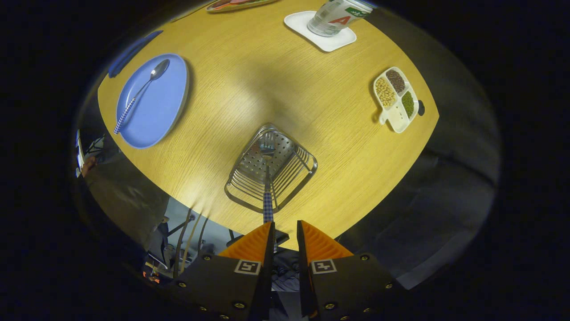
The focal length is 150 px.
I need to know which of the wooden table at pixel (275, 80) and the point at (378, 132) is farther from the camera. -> The point at (378, 132), I'd say.
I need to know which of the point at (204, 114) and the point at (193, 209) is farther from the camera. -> The point at (193, 209), I'd say.
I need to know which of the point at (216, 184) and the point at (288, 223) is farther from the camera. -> The point at (288, 223), I'd say.
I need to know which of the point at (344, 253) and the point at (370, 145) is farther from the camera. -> The point at (370, 145), I'd say.
